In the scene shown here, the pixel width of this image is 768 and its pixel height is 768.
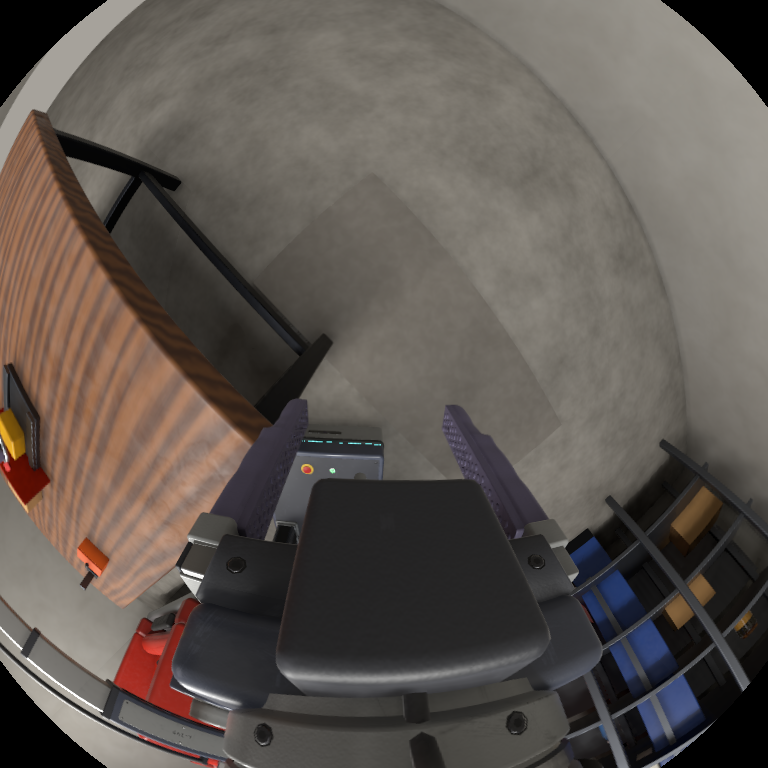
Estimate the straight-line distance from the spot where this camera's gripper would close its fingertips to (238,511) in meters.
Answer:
0.104

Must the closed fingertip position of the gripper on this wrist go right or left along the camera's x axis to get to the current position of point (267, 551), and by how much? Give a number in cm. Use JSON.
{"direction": "left", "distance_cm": 2.1}

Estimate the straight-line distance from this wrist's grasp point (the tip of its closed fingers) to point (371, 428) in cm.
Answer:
106.0

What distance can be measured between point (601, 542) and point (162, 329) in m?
3.182

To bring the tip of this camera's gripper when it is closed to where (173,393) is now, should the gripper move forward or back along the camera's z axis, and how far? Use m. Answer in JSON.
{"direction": "forward", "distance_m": 0.124}

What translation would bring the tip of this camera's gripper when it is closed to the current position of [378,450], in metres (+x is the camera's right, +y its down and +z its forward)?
(-0.016, 0.232, 0.885)

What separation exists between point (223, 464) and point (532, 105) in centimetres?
177.8

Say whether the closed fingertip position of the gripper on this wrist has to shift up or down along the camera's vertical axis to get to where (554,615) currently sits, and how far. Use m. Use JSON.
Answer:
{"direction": "down", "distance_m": 0.027}

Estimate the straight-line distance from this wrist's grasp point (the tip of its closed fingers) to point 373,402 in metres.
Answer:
1.050

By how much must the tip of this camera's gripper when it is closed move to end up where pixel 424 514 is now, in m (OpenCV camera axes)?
(0.011, 0.002, -0.127)

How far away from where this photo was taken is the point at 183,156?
2.574 ft

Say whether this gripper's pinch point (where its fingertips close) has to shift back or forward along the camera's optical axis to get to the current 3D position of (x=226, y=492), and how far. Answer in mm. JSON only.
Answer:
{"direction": "back", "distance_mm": 87}

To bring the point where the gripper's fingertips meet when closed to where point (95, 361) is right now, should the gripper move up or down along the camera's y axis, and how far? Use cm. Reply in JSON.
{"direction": "up", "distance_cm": 5.2}

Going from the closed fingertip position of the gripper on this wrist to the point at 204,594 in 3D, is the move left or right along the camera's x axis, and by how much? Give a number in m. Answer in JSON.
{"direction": "left", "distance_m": 0.031}

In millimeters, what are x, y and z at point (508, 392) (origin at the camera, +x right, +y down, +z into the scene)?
(574, 39, 1230)

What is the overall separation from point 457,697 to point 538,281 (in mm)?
1345

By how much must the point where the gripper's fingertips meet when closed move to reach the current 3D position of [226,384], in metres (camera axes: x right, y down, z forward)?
(-0.210, -0.018, 0.181)

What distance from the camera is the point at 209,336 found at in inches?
42.94

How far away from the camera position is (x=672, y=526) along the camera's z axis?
1.134 meters

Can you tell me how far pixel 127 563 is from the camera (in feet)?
1.442
